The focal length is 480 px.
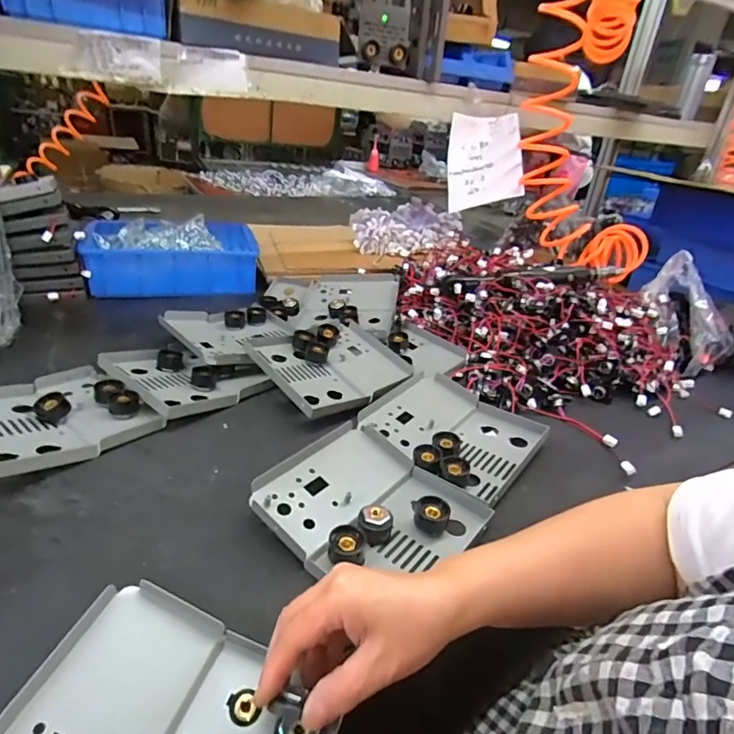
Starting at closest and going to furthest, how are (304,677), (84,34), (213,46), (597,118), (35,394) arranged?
(304,677) → (35,394) → (84,34) → (213,46) → (597,118)

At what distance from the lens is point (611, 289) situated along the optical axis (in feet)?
2.790

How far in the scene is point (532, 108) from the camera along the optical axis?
896mm

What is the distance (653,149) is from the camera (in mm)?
1464

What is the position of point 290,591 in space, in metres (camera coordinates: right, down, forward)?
(-0.058, 0.170, 0.362)

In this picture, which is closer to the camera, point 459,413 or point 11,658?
point 11,658

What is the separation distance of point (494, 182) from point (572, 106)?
392mm

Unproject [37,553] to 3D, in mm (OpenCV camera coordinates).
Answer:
(-252, 143, 367)

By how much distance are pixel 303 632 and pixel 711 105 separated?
2611 mm

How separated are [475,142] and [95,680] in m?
1.036

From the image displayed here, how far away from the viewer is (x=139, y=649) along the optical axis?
30.2 cm

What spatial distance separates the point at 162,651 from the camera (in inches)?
12.04

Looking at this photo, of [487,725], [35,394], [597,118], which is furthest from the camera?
[597,118]

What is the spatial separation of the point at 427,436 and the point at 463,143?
70.7 cm

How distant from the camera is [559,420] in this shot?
0.620 metres

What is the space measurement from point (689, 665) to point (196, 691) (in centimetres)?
27.1

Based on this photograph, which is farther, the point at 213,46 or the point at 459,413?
the point at 213,46

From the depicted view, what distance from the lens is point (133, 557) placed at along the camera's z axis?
1.215 feet

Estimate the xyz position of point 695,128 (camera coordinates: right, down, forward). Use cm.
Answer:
(102.5, -74.5, 149.5)

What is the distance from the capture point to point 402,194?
2.145 metres

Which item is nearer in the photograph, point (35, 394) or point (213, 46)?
point (35, 394)

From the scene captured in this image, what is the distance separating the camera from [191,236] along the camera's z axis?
899 millimetres

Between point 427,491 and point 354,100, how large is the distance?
74.2 centimetres
